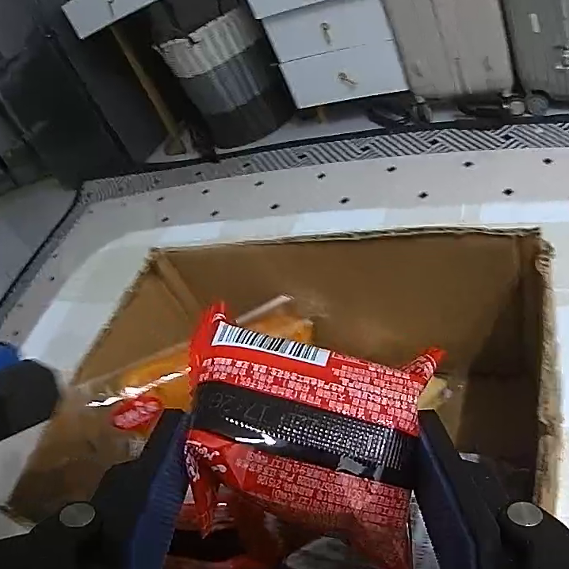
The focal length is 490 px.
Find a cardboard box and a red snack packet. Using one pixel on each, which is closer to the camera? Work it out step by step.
Cardboard box: pixel (472, 294), depth ≈ 18.4 cm
Red snack packet: pixel (309, 430), depth ≈ 10.5 cm
Compare the depths: 10.5 < 18.4
Answer: red snack packet
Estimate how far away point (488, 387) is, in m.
0.214
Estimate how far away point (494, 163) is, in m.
1.034
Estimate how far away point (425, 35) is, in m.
1.071
